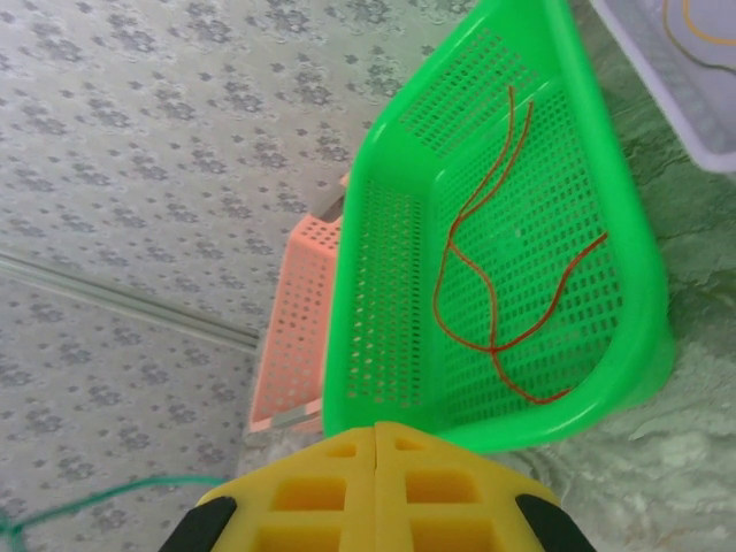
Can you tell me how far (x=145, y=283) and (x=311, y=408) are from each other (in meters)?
0.558

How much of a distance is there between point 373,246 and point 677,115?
0.941ft

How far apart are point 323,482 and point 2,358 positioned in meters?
0.836

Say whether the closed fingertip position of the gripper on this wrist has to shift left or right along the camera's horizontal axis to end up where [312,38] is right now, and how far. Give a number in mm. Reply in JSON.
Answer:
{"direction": "left", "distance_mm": 65}

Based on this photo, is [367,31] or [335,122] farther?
[335,122]

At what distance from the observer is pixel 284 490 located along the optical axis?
0.070m

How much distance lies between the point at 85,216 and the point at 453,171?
0.570 metres

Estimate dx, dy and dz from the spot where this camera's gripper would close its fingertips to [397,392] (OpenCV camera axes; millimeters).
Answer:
(23, 64, 290)

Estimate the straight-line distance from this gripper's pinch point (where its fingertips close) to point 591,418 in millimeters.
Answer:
128

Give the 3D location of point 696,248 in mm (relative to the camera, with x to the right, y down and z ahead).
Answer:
(192, -16, 262)

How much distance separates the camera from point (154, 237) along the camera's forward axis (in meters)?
0.732

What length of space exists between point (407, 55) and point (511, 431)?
0.443 m

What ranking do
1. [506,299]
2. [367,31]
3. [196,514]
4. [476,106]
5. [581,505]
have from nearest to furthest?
[196,514], [581,505], [506,299], [476,106], [367,31]

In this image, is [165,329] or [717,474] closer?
[717,474]

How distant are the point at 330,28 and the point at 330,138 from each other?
138mm

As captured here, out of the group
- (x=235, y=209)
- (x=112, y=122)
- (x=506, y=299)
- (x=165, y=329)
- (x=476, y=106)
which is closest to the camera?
(x=506, y=299)

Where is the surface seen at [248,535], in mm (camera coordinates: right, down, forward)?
(-15, 33, 56)

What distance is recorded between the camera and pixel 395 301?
43.2 centimetres

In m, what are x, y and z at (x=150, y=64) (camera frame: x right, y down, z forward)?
(-0.254, -0.245, 0.514)

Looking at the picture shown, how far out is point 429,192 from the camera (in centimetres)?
51.8

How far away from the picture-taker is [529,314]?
1.112ft

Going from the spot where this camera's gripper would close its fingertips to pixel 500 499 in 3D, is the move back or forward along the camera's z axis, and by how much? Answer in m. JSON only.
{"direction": "back", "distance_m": 0.031}

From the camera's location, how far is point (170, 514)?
2.316 feet

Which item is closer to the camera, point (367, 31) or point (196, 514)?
point (196, 514)

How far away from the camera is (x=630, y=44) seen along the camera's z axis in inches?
9.75

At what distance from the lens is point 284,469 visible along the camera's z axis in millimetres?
72

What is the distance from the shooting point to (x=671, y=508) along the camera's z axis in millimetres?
226
